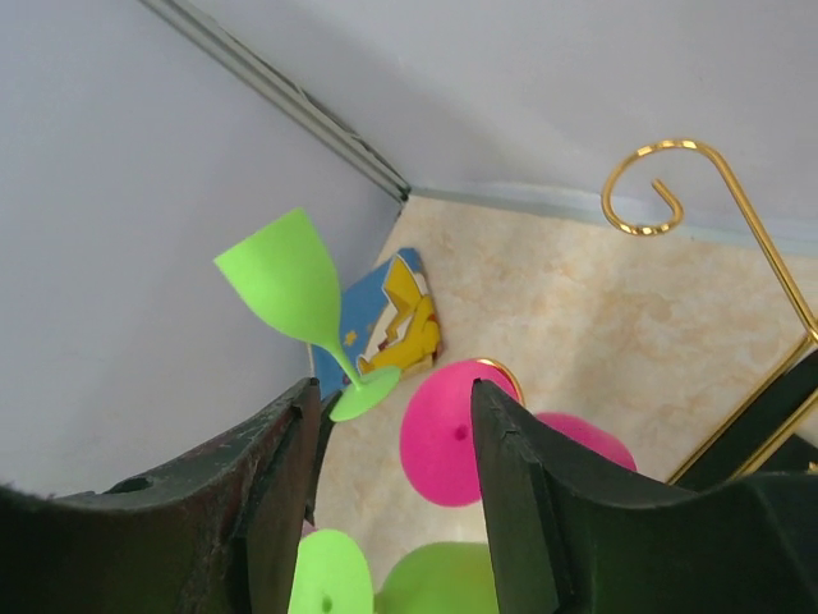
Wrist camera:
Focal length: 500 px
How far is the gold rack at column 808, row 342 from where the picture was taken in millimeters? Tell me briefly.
About 410 mm from the camera.
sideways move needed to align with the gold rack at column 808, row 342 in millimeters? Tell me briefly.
From here, 335 mm to the right.
